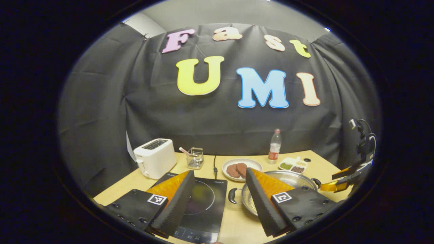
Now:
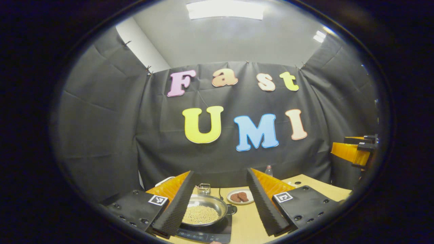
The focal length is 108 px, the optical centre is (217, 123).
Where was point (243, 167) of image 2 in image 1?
[245, 130]
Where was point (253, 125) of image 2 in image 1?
[259, 79]
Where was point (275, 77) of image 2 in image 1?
[285, 41]
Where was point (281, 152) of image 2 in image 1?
[291, 117]
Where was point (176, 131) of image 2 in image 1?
[168, 84]
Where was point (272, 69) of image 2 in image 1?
[281, 35]
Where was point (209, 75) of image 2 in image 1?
[210, 32]
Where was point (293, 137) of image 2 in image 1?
[304, 101]
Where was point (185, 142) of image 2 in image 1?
[178, 95]
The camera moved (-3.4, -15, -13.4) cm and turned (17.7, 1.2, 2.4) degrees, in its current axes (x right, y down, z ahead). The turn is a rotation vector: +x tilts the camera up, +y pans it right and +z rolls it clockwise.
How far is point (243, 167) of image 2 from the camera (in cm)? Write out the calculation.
Match in image 1: (245, 130)
Lens distortion: too large to triangulate
Estimated depth ≈ 76.8 cm
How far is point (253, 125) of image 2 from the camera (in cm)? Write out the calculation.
Match in image 1: (259, 79)
Lens distortion: too large to triangulate
Estimated depth ≈ 83.7 cm
